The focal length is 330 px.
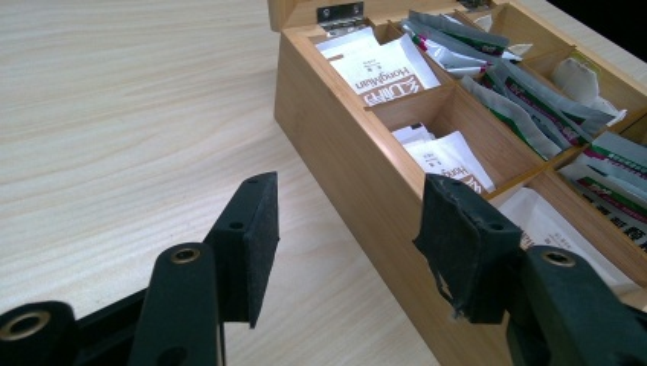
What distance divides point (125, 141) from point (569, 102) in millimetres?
281

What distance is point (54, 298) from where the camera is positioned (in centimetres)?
16.5

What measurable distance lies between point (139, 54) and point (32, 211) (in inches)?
6.16

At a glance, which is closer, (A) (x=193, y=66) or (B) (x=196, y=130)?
(B) (x=196, y=130)

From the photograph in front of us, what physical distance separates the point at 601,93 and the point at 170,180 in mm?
321

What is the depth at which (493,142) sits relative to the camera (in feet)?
0.64

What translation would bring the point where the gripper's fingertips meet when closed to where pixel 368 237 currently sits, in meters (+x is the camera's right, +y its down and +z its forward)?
(0.017, 0.024, 0.083)

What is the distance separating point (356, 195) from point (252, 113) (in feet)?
0.39

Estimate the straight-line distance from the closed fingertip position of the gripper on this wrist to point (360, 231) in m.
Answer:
0.09

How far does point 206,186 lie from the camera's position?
216 millimetres

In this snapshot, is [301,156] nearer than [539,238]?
No

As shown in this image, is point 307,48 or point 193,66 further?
point 193,66

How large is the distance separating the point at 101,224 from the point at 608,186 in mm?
267

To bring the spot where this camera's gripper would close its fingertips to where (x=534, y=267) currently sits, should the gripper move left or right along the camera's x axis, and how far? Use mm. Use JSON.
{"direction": "right", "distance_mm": 32}

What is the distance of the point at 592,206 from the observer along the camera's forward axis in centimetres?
16.0

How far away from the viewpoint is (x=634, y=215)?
0.16 m

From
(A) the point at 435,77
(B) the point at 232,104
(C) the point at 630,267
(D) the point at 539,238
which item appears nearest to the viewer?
(C) the point at 630,267

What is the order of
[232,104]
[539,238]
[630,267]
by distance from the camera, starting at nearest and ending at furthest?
[630,267] → [539,238] → [232,104]

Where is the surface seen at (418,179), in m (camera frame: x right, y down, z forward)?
(0.043, -0.002, 0.151)

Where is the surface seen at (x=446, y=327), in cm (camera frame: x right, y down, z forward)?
(6.0, 7.0, 16.0)

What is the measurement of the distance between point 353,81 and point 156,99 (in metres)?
0.15

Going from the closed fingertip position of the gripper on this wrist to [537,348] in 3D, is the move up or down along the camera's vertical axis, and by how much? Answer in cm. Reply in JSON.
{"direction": "down", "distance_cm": 2.5}

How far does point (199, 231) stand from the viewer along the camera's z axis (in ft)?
0.65

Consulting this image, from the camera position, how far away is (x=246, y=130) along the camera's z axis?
0.25 metres

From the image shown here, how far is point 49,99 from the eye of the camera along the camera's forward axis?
0.23m

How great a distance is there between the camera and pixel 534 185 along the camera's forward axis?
0.18 m

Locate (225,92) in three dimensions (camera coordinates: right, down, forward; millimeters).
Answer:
(-80, -74, 270)
